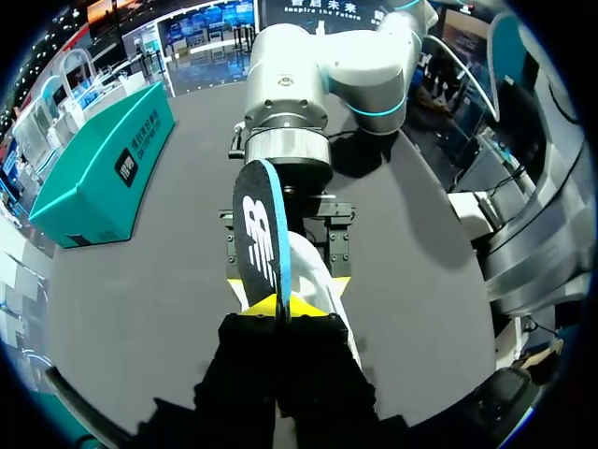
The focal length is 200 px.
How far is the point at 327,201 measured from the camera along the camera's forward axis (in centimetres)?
18.1

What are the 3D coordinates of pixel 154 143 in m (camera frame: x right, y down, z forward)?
(-0.307, -0.179, 0.336)

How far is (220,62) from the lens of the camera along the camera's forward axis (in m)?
2.43

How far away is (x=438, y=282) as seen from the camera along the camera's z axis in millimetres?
228

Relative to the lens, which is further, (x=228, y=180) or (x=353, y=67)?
(x=228, y=180)

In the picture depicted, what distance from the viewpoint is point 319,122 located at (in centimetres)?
19.5

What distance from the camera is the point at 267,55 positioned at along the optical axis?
0.563 feet

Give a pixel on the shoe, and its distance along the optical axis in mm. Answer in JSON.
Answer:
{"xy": [327, 285], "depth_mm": 142}

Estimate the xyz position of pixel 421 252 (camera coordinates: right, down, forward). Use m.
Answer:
(0.199, 0.043, 0.255)

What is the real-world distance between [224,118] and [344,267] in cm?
45.6

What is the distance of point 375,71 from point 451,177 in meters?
2.02

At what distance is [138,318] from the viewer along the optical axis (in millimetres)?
194

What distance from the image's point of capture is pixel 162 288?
22.1cm

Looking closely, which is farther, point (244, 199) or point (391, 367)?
point (391, 367)

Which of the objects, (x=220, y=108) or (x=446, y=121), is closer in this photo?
(x=220, y=108)

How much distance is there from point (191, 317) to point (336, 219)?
0.690 feet

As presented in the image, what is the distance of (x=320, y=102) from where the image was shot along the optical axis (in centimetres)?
18.1

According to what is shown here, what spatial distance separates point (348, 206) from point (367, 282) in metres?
0.11

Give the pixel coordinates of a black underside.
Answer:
(257, 235)
